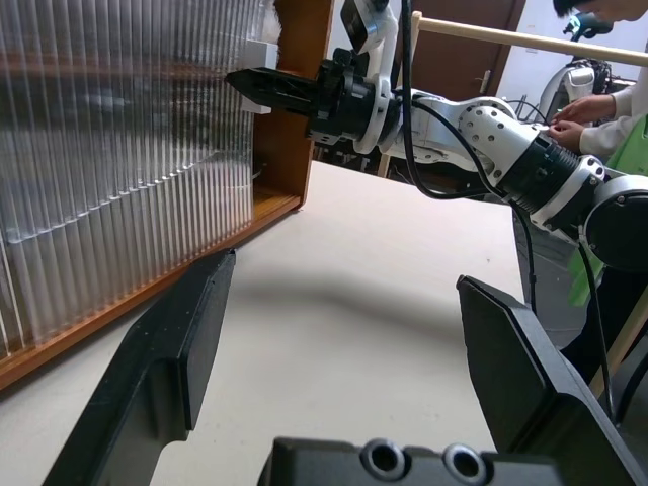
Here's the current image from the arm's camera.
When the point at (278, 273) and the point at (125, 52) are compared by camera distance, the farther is the point at (278, 273).
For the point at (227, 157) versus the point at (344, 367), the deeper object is the point at (227, 157).
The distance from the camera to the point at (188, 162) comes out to 28.0 cm.
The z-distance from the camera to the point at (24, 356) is 20.5 cm.
